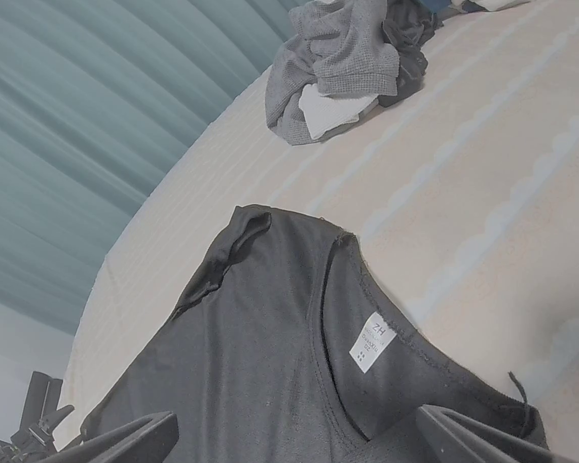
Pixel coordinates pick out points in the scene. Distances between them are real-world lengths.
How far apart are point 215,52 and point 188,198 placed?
1.048m

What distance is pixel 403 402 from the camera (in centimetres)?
11.5

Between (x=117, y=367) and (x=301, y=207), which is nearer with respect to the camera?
(x=301, y=207)

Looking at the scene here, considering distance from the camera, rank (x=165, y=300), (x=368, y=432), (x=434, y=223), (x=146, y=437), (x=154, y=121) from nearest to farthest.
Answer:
(x=146, y=437) → (x=368, y=432) → (x=434, y=223) → (x=165, y=300) → (x=154, y=121)

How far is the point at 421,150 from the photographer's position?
0.225 m

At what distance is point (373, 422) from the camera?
11.8 centimetres

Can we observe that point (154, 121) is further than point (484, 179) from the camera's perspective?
Yes

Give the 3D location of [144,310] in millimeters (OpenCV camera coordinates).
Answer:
(-277, 140, 443)

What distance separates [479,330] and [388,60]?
0.287 m

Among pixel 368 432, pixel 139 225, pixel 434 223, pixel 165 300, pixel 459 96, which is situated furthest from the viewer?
pixel 139 225

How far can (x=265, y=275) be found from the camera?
257 millimetres

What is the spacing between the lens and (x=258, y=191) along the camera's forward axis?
1.263ft

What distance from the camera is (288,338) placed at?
19.4 centimetres

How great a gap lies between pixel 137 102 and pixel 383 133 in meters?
1.449

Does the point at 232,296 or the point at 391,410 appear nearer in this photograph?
the point at 391,410

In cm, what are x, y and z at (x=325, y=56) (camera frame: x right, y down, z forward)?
(4.4, -22.2, 30.8)

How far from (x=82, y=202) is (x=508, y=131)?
6.293ft

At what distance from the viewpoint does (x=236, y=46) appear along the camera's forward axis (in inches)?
49.15

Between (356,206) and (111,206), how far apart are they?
171.8 centimetres

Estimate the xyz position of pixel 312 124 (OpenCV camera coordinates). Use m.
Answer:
(0.029, -0.139, 0.335)

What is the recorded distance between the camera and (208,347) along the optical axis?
0.249 meters

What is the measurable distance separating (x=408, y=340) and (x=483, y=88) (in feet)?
0.851

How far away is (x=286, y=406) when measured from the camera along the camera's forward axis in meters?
0.158
